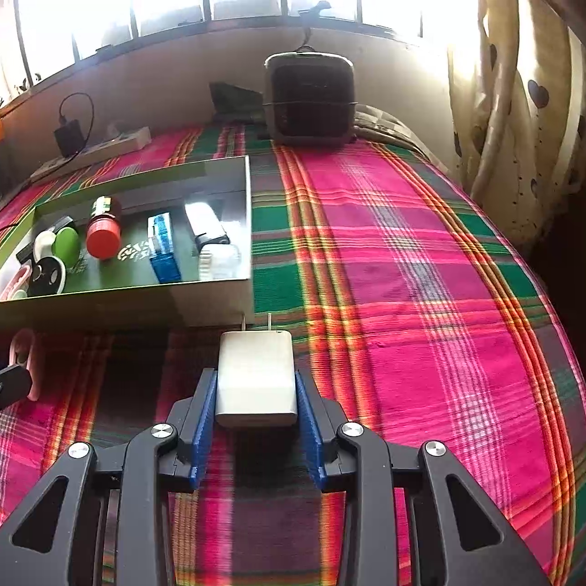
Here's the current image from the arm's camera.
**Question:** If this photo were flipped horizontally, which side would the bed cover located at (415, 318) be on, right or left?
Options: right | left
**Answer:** left

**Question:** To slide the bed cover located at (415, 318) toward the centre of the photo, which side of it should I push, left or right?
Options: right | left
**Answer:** right

